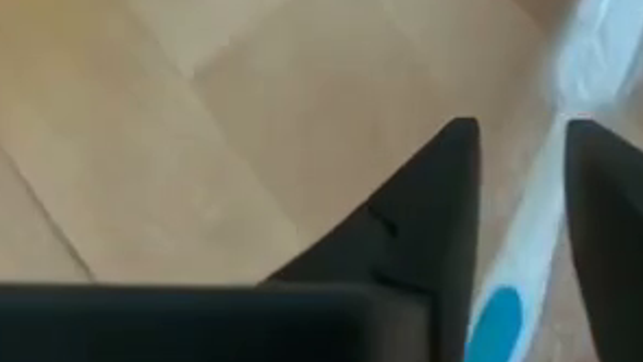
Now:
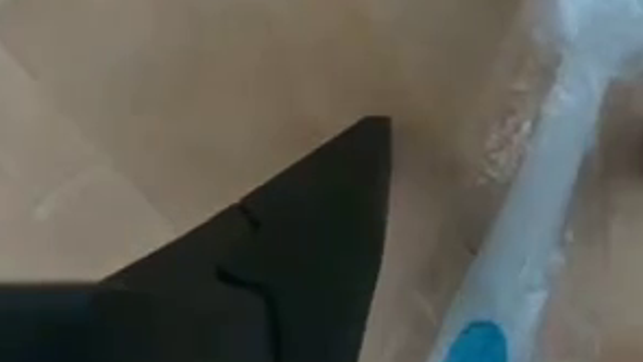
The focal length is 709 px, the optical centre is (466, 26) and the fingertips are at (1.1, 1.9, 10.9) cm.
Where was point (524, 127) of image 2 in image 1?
[535, 151]
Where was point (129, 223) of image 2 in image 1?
[265, 224]
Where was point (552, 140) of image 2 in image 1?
[552, 159]
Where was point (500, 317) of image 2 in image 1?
[518, 283]
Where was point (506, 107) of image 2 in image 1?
[524, 139]
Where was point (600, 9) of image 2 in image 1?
[581, 76]
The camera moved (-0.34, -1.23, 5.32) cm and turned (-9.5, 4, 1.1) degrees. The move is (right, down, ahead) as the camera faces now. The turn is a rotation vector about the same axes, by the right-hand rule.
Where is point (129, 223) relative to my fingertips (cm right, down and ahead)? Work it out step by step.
Same point in image 1: (265, 224)
Lens distortion: small
Without the rotation = (265, 224) rotated by (9.5, -4, -1.1) degrees = (220, 109)
Shift in y = 109 - 223 = -114 px
Pixels from centre = 109 - 26 = 83 px
Depth = (focal length × move down - pixels from centre × move ahead) / shift = (709 × (-1.23) - 83 × 5.32) / (-114) = (-872.07 - 441.56) / (-114) = -1313.63 / (-114) = 11.5 cm
Right of the camera = (x - centre x) × depth / focal length = (129 - 466) × 11.5 / 709 = -5.5 cm
Down from the camera = (y - centre y) × depth / focal length = (223 - 26) × 11.5 / 709 = 3.2 cm
Offset = (right, down, depth) - fingertips = (-5.5, 3.2, 11.5) - (1.1, 1.9, 10.9) = (-6.6, 1.3, 0.6) cm
Would the fingertips close on that exact spot? no
